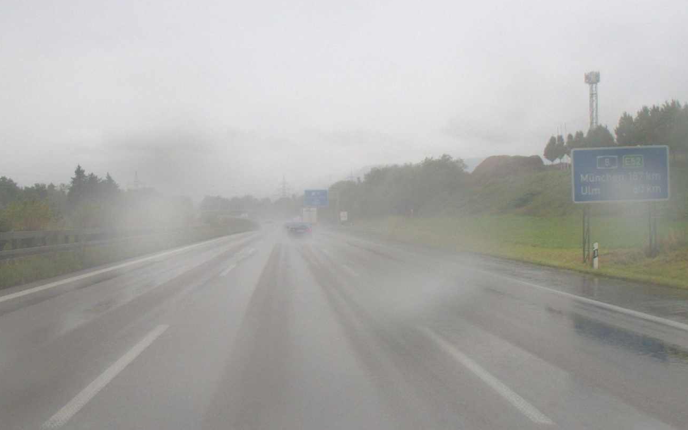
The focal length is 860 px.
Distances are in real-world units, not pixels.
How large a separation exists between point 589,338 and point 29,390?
27258 millimetres

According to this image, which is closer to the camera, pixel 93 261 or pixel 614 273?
pixel 614 273

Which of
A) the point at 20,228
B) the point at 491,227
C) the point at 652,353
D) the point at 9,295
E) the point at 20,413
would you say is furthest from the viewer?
the point at 491,227

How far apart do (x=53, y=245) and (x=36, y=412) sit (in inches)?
750

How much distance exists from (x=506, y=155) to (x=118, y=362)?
25200mm

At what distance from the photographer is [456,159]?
32.7 m

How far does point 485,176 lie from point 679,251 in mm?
7296

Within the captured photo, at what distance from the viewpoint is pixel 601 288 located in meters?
27.5

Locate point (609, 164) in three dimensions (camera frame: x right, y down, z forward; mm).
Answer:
(9690, -1783, 31838)

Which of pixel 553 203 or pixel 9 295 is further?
pixel 553 203

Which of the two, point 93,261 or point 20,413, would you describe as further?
point 93,261

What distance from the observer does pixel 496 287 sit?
3248 cm

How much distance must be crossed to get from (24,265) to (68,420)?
15.3m

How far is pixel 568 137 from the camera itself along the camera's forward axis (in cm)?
3204

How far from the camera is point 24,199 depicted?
916 inches

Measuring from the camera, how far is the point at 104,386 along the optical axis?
7.78 m

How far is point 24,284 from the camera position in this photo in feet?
65.2

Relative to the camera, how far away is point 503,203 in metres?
32.6

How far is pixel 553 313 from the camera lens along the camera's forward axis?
105 feet

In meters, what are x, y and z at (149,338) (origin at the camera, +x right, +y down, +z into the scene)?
(-2.45, 1.49, 10.73)

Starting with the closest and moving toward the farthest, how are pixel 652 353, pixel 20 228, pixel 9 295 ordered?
pixel 9 295 → pixel 20 228 → pixel 652 353

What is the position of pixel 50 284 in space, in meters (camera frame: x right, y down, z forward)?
(-6.83, 1.54, 19.61)

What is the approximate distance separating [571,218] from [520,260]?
16.4ft
